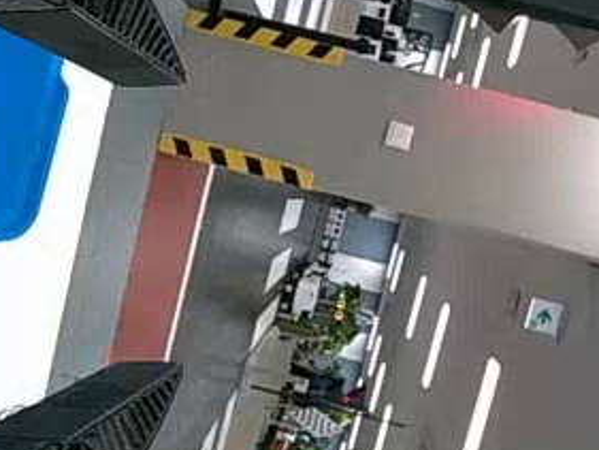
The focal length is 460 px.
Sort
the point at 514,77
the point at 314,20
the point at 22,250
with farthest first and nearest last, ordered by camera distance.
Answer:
the point at 514,77, the point at 314,20, the point at 22,250

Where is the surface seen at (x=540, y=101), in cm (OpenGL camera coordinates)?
(256.5, 132.4, -462.5)

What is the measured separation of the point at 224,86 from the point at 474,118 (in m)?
1.232

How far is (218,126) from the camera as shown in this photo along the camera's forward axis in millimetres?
2335

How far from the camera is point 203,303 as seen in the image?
4.035m

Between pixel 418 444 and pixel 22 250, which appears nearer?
pixel 22 250

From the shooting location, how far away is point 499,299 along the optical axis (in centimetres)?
442.5

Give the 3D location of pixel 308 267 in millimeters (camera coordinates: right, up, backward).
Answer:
(241, -1034, -11262)

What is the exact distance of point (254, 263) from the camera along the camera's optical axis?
5715 mm

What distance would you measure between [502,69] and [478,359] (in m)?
4.200

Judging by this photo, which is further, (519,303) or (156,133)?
(519,303)

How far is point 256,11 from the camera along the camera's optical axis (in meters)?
3.235

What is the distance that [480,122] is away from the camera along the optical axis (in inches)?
84.97

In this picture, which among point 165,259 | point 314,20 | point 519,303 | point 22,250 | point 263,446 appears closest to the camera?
point 22,250

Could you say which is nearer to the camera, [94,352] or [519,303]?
[94,352]

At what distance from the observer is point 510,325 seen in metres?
4.000

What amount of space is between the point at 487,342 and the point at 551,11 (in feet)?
12.030

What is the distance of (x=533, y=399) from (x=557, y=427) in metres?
0.415

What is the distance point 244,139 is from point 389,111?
0.724 meters

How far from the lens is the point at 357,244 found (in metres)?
14.678

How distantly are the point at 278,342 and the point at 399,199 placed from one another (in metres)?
7.083

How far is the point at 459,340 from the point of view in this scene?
17.825 ft

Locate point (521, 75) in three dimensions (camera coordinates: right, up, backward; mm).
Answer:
(2795, 1891, -5504)
